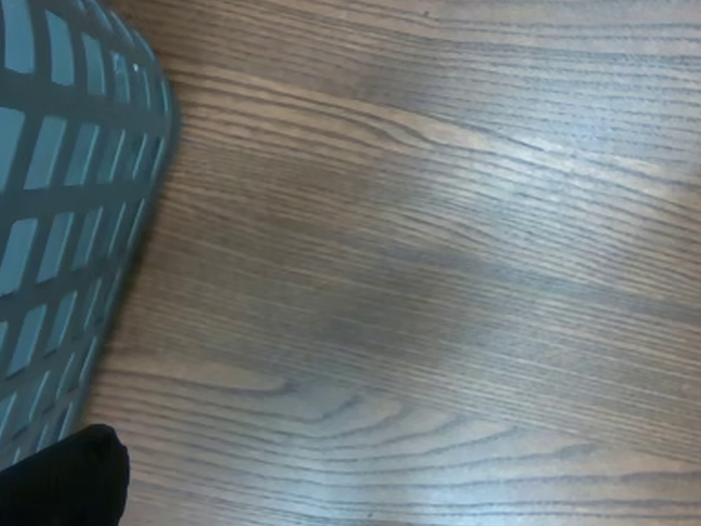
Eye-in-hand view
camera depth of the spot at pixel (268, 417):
36 cm
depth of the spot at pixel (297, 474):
36 cm
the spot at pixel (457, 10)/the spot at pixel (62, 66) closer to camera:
the spot at pixel (62, 66)
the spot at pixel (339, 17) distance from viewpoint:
32 cm
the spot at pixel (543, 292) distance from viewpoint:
32 cm
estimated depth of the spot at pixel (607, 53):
30 cm
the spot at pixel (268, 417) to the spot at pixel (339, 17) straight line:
23 cm
